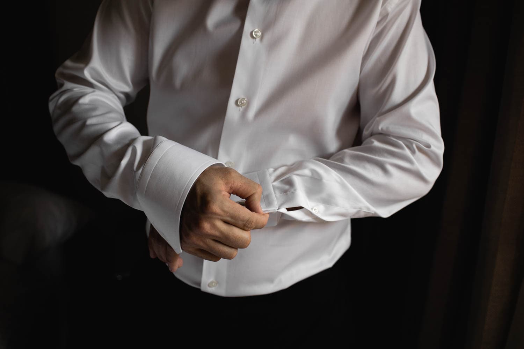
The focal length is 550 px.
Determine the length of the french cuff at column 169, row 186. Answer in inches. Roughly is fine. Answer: 5 in
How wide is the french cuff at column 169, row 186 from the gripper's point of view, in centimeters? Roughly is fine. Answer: 7 cm
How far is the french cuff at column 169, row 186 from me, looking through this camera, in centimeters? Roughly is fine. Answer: 72 cm
